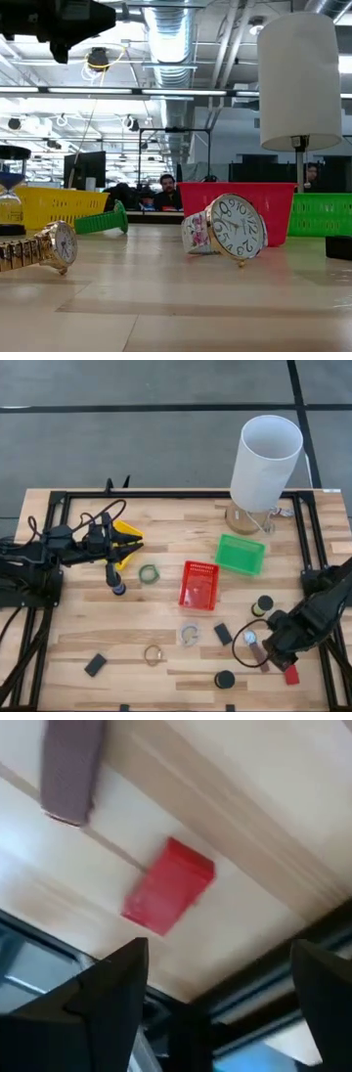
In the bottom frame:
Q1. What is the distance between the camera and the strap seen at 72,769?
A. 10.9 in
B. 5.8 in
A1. B. 5.8 in

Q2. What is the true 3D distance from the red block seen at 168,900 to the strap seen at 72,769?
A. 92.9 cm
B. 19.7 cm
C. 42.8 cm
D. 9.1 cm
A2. D. 9.1 cm

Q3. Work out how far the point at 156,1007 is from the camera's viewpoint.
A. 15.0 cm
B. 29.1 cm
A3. B. 29.1 cm

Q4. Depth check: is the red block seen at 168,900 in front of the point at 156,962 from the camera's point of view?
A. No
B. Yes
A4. B. Yes

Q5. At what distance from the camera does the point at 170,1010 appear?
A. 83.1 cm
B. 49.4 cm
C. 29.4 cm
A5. C. 29.4 cm

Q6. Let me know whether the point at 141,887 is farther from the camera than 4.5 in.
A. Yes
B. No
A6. A. Yes

